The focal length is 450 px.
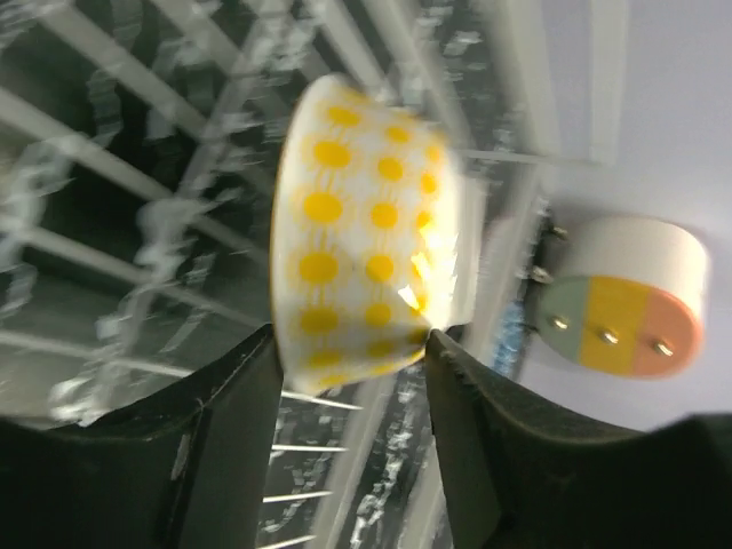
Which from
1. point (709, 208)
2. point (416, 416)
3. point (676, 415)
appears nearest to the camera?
point (416, 416)

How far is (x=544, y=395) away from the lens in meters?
0.92

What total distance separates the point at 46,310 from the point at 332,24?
0.20 meters

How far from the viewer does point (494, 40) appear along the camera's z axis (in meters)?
0.44

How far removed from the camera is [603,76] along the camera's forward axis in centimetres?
48.9

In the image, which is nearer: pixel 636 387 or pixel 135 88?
pixel 135 88

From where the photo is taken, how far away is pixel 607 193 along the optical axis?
70.4 cm

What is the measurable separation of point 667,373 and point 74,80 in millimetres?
853

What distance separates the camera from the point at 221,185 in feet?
0.70

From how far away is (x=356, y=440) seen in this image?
1.256 ft

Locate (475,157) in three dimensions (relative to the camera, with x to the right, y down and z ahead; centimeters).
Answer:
(12.1, -12.3, 45.9)

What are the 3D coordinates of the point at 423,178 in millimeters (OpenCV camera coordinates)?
(20, -30, 137)

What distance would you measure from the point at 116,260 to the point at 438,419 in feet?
0.47

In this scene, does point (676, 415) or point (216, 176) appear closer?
point (216, 176)

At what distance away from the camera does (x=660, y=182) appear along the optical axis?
0.63m

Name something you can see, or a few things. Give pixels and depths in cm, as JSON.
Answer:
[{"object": "yellow-dotted bowl", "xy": [366, 217], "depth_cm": 12.7}]

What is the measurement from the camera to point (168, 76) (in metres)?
0.18

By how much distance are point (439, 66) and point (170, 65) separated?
243mm
